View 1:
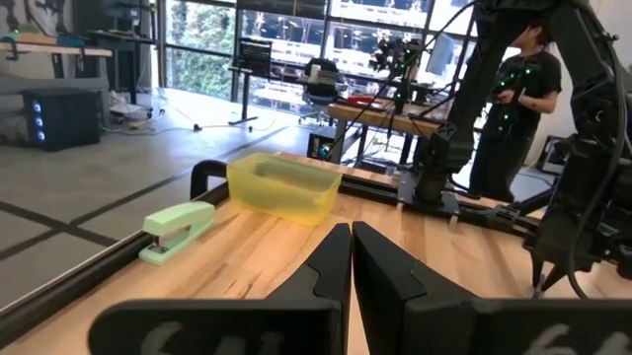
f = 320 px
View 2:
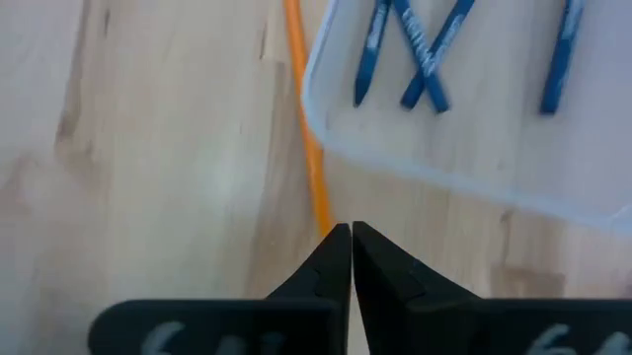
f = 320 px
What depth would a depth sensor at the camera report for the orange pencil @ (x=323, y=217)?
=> About 6.1 inches.
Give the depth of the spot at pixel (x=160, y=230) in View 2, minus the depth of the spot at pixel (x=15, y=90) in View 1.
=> -93.3 inches.
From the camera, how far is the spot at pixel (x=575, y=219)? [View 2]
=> About 6.2 inches.
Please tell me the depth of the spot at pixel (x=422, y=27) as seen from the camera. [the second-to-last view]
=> About 145.7 inches.
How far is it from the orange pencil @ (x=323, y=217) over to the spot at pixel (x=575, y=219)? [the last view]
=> About 5.0 inches.
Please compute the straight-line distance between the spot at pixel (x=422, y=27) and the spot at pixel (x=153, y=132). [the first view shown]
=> About 130.4 inches.
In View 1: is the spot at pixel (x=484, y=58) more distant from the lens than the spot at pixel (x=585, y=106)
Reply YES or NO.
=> YES.
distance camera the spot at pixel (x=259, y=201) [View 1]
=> About 21.9 inches.
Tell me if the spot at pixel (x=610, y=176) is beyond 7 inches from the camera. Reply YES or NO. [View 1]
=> YES.
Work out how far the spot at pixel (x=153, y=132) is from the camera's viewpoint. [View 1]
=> About 141.1 inches.
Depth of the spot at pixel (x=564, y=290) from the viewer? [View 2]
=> About 6.2 inches.
